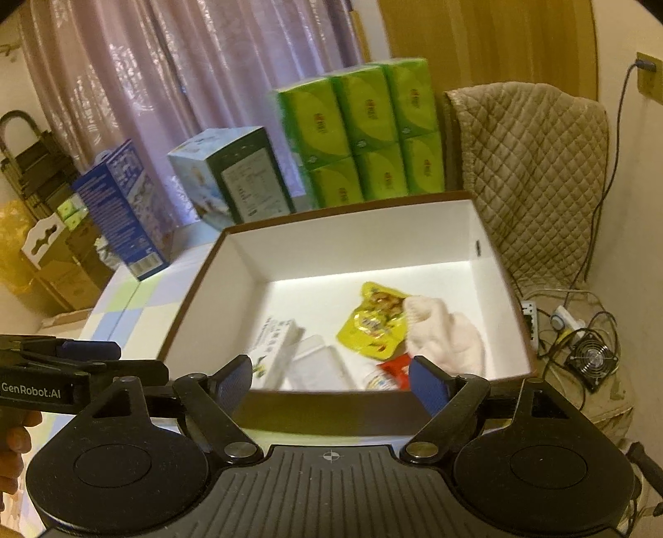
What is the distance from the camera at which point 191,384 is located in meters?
0.085

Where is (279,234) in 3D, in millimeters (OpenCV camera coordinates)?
(-73, -73, 426)

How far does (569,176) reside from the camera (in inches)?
20.43

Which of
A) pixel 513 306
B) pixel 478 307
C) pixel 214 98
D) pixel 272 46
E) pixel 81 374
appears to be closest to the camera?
pixel 81 374

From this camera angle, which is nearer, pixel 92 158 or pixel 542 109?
pixel 542 109

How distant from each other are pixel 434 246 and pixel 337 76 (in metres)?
0.285

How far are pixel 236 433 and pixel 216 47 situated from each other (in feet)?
5.107

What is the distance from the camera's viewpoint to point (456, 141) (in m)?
0.519

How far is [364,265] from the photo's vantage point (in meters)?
0.454

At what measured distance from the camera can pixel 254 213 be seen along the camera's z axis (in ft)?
1.817

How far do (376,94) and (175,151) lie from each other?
457 millimetres

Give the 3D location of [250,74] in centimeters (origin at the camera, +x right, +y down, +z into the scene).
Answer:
(-37.2, -98.1, 115.2)

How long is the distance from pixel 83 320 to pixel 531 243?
5.633 feet

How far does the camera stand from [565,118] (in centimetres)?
44.2

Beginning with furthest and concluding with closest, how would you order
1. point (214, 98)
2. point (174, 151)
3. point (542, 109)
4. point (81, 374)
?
point (214, 98), point (174, 151), point (542, 109), point (81, 374)

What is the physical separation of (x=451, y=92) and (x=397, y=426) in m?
0.561

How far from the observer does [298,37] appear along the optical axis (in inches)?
39.75

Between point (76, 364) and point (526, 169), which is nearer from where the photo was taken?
point (76, 364)

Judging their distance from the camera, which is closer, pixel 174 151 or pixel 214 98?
pixel 174 151

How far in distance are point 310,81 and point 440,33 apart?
0.292 meters

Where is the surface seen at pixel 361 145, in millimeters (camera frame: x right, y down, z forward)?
(47, -224, 453)

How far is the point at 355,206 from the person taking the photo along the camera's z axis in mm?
381

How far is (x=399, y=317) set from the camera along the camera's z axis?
370 millimetres
